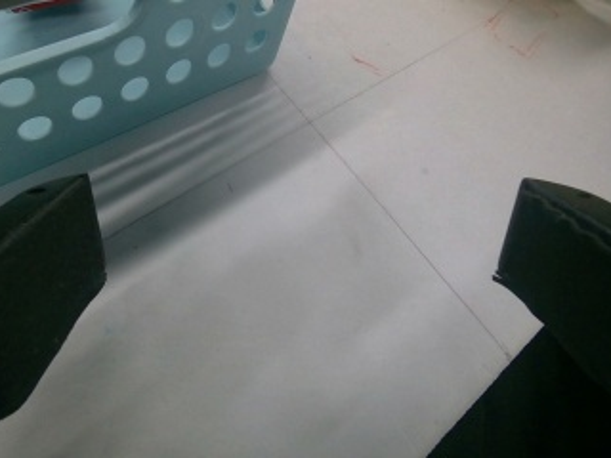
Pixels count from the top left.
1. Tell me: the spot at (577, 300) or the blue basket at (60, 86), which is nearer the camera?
The spot at (577, 300)
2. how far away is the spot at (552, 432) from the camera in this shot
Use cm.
13.6 cm
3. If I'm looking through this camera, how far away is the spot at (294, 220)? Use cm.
14.2 cm
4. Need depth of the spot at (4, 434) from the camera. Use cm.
9.8 cm
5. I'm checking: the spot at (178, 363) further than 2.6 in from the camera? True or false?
True
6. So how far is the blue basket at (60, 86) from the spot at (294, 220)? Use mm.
79 mm
